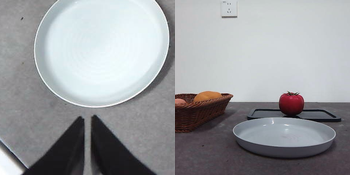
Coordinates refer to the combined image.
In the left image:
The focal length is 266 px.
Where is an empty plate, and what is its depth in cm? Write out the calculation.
Location: (102, 43)
Opposite edges: (34, 44), (169, 44)
Size in pixels = 169 - 34 = 135 px
True size ~ 18.5 cm
Distance = focal length * true size / size in pixels = 266 * 18.5 / 135 = 36.5 cm
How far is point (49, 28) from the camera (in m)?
0.40
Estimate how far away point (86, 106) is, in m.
0.34
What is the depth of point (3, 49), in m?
0.41
